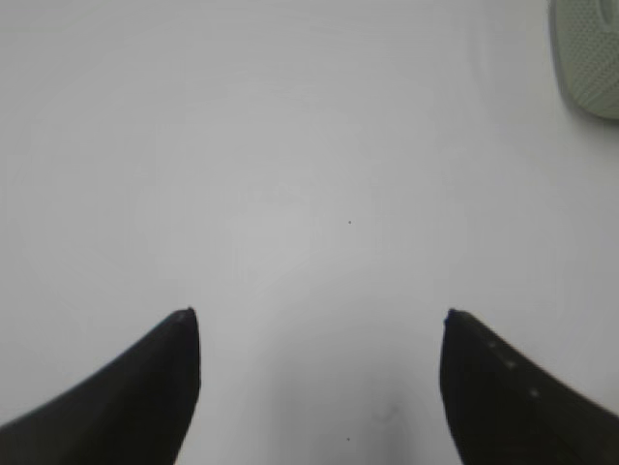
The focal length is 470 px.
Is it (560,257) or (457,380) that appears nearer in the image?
(457,380)

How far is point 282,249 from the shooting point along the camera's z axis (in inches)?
12.24

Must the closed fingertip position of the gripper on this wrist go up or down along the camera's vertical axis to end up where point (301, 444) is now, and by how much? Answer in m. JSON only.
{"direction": "down", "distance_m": 0.100}

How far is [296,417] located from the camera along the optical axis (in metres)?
0.283

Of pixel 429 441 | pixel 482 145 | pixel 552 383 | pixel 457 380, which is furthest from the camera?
pixel 482 145

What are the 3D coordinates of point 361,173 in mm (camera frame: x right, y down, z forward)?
(36, -30, 327)

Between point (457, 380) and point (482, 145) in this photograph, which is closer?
point (457, 380)

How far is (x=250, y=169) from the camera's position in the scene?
0.325 meters

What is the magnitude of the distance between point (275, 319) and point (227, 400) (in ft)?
0.178

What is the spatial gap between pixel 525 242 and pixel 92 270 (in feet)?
0.924

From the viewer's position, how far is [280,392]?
28.6cm

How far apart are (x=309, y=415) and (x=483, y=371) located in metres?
0.211

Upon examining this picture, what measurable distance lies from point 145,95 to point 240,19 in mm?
91

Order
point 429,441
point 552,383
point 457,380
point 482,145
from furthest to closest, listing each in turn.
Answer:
point 482,145, point 429,441, point 457,380, point 552,383

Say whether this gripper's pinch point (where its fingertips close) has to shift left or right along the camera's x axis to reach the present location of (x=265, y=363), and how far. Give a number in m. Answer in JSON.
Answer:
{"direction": "left", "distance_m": 0.029}

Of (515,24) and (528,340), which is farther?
(515,24)

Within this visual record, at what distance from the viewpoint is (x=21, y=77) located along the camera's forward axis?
33.9 cm

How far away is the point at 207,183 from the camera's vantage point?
322mm

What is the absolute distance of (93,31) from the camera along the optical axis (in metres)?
0.351

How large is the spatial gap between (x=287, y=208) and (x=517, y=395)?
0.805ft

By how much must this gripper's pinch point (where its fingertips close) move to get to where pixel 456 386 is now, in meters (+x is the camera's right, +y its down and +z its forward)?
(0.031, 0.006, -0.013)

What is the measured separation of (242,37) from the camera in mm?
354

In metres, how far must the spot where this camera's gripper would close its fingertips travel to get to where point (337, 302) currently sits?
0.184

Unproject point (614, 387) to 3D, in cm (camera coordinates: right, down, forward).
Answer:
(18.6, 10.4, 29.3)

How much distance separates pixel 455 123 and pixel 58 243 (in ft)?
0.915

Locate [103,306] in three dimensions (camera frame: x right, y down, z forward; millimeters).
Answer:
(-128, 56, 297)

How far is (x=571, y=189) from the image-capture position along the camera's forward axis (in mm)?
328
